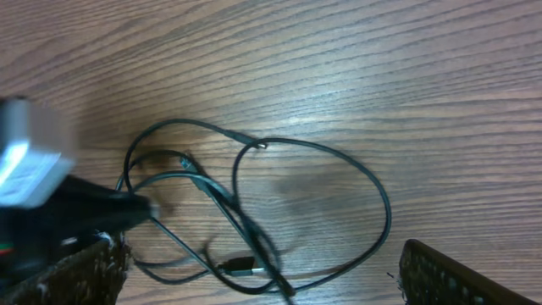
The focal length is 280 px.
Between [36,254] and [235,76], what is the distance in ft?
0.633

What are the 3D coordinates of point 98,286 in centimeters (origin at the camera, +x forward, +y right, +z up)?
(7.6, -4.8, -3.8)

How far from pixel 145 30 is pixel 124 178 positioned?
6.08 inches

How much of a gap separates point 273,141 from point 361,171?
0.083m

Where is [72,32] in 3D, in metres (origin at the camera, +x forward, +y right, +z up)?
(0.292, -0.211, 0.127)

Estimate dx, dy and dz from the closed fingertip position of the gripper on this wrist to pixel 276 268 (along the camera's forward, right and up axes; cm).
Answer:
(17.0, 0.8, -7.8)

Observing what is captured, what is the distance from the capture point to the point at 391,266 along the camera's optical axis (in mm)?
243

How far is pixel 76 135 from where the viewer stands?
30.0 centimetres

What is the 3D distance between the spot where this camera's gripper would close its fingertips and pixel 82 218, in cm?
14.8

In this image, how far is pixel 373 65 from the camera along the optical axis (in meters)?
0.234

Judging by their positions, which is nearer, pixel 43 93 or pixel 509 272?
pixel 509 272

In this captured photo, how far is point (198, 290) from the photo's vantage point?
284 mm

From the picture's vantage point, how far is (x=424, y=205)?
234mm

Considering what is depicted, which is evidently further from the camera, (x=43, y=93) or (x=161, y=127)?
(x=43, y=93)

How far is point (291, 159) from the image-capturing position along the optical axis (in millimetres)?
254

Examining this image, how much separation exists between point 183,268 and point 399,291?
21.0 centimetres

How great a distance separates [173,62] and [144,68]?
3.3 cm

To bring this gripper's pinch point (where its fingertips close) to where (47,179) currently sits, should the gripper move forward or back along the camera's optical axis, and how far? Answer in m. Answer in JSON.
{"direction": "forward", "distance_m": 0.051}

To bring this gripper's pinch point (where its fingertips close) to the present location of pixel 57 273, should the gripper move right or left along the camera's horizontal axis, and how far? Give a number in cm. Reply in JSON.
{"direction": "left", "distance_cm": 5.1}

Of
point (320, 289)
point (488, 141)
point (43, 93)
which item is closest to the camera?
point (488, 141)

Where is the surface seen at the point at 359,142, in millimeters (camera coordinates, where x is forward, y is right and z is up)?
(241, 80, 7)

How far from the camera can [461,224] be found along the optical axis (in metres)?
0.229

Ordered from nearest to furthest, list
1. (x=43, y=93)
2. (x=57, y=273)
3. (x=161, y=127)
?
(x=57, y=273)
(x=161, y=127)
(x=43, y=93)

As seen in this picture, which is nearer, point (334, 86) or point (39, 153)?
point (39, 153)

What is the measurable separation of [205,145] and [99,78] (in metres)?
0.139

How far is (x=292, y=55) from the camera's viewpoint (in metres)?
0.247

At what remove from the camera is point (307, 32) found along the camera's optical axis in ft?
0.797
